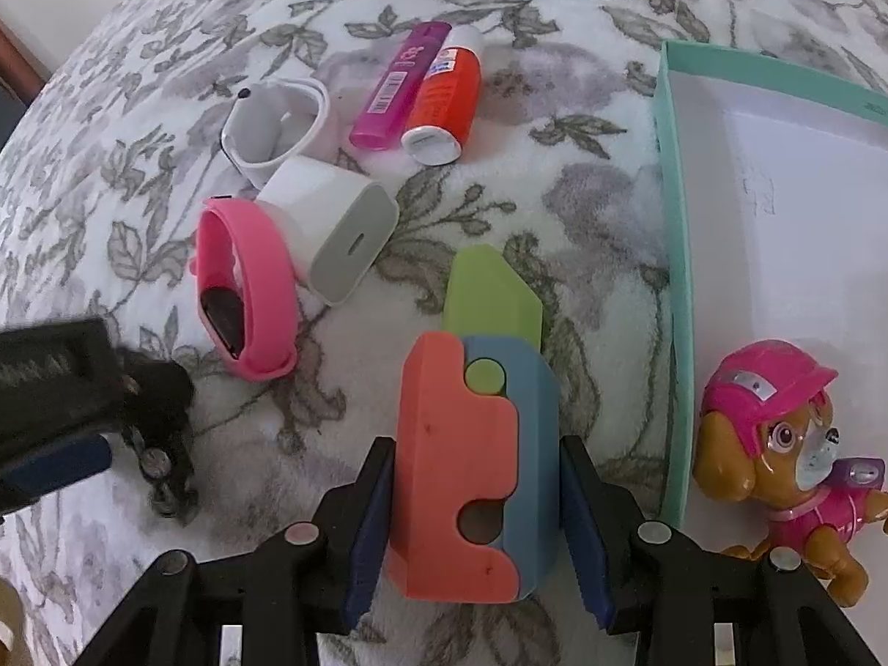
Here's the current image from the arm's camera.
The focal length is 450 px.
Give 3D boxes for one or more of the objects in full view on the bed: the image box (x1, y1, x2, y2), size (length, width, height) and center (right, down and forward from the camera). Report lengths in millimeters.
pink wristband: [191, 198, 299, 381], [64, 46, 42], [-69, -15, 145] mm

